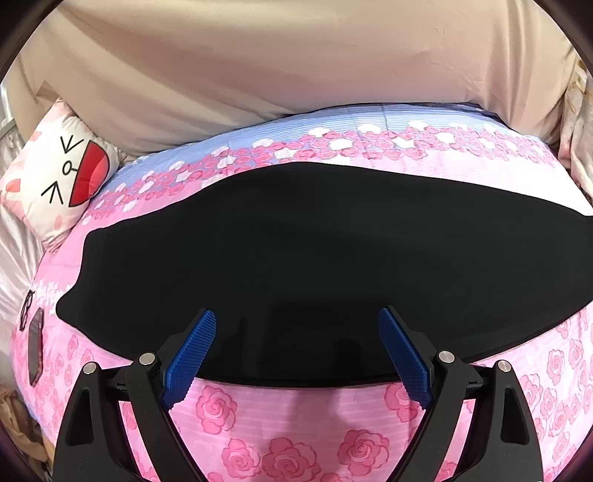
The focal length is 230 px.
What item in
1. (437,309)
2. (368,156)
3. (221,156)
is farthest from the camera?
(221,156)

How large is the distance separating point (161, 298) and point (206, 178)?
0.23 meters

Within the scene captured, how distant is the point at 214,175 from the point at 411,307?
0.35 metres

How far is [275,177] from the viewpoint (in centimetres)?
25.5

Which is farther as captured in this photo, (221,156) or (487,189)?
(221,156)

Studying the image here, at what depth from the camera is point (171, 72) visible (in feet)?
0.99

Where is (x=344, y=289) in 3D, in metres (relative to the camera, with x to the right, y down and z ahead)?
(0.037, 0.032, 0.174)

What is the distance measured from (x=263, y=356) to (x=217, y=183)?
0.22m

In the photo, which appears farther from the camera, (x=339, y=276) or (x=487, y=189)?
(x=487, y=189)

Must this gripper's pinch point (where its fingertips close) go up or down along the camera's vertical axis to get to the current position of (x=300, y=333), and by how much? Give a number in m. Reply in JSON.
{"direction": "down", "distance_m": 0.028}

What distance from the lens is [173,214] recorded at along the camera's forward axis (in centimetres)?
26.6

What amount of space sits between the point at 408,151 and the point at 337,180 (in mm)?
162

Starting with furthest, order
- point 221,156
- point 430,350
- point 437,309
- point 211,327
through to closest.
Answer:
point 221,156 > point 437,309 > point 211,327 > point 430,350

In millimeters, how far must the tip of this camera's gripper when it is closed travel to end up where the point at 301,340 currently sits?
41

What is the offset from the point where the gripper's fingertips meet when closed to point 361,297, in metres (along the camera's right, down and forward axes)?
(0.050, 0.003, 0.037)

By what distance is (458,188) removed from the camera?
0.705 feet

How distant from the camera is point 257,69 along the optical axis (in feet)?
1.01

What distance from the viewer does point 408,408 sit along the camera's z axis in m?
0.12

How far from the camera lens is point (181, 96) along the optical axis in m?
0.37

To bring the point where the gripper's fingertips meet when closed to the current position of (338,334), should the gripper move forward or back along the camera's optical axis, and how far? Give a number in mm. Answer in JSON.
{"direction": "forward", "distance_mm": 24}

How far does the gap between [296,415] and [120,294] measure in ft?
0.76

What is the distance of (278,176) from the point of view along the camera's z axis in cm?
25.5

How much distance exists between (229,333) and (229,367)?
0.03 metres

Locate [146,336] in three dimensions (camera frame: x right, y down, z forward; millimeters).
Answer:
(-143, 85, 174)

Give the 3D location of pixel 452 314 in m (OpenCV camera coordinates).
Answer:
(0.119, 0.051, 0.142)

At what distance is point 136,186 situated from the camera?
0.43 m
